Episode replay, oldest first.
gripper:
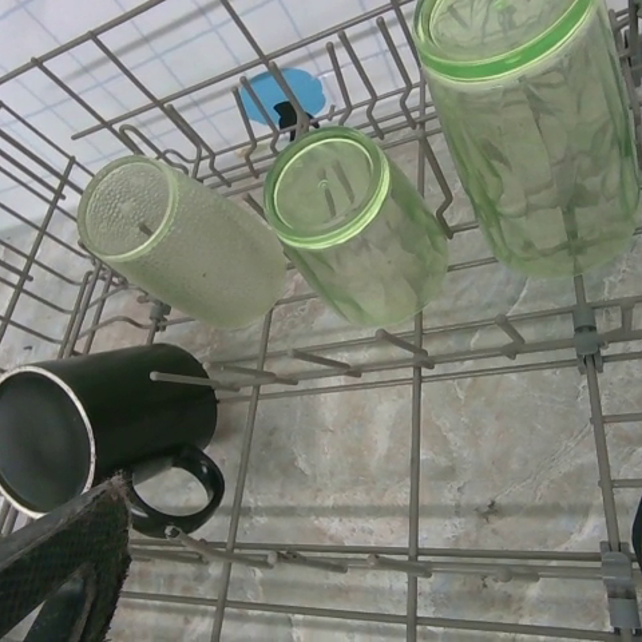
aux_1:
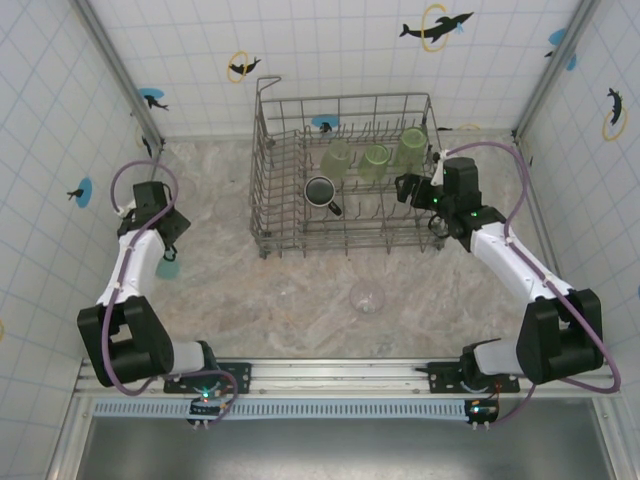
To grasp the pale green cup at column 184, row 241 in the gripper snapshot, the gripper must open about 0.067 m.
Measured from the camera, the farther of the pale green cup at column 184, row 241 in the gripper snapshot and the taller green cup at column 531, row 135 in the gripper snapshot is the pale green cup.
